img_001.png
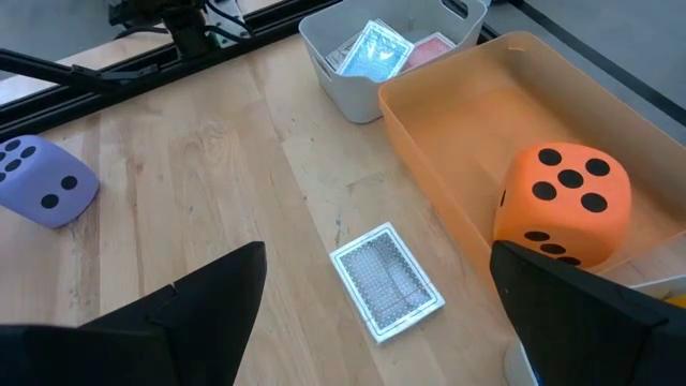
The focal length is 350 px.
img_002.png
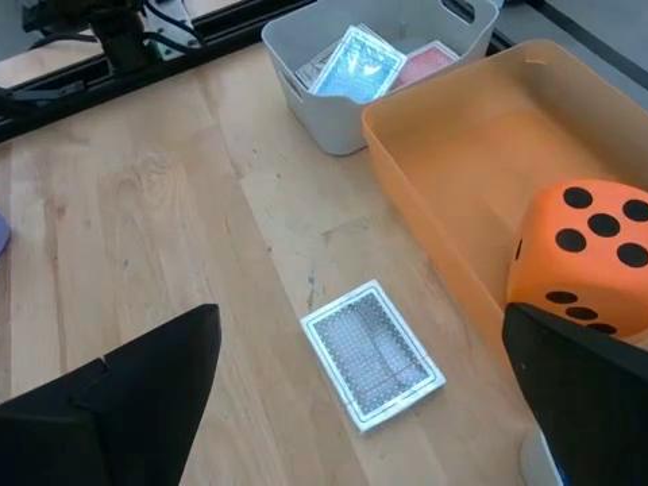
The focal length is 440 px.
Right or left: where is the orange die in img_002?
right
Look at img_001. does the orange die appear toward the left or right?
right
